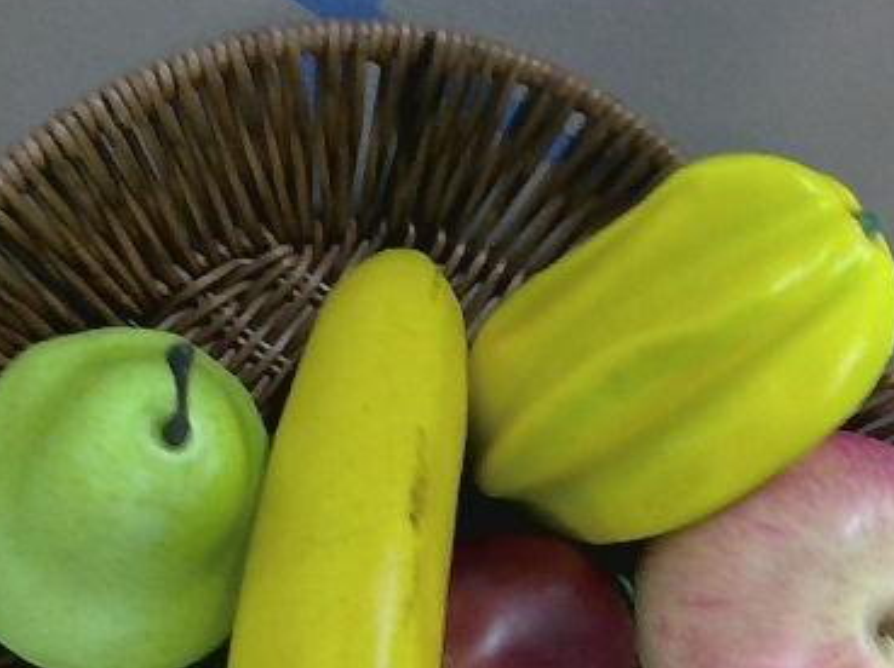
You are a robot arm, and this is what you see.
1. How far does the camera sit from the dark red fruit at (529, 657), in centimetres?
It's roughly 22.8 centimetres from the lens.
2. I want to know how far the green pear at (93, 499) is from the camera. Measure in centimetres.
I'd say 20.1 centimetres.
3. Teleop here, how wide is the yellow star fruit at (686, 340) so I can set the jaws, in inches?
That'd be about 2.3 inches.
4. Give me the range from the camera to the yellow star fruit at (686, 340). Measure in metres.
It's 0.208 metres away.
